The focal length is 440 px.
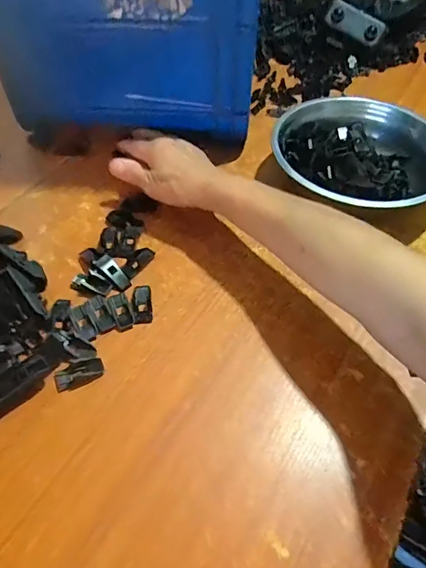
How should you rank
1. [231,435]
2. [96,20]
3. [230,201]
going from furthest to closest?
1. [96,20]
2. [230,201]
3. [231,435]

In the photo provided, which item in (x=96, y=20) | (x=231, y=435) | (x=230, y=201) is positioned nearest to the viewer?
(x=231, y=435)

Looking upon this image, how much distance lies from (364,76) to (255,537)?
0.676 meters

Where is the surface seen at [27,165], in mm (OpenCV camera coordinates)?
(-244, -156, 574)

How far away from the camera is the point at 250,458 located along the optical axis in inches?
13.82

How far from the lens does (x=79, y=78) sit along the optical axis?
53.0 centimetres

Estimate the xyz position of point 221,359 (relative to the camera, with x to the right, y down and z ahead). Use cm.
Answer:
(0.7, 6.9, 40.1)

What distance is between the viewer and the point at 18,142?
0.598 metres

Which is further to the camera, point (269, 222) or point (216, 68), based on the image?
point (216, 68)

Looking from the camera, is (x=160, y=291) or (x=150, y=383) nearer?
(x=150, y=383)

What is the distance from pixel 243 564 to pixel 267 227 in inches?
10.19

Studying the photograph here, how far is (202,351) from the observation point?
0.407 m

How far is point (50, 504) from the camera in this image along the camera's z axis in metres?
0.332

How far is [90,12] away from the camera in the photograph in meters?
0.473

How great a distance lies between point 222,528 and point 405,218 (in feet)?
1.223

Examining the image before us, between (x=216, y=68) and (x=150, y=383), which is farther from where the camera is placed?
(x=216, y=68)

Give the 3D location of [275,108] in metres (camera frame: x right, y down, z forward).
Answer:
(0.090, -0.253, 0.637)

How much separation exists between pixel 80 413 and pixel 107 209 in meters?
0.247

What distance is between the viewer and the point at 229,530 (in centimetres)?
31.9

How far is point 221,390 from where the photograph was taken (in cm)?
38.5

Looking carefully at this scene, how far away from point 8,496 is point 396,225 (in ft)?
1.495

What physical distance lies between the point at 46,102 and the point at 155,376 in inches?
15.21

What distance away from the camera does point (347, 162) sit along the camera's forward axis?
50.1 centimetres
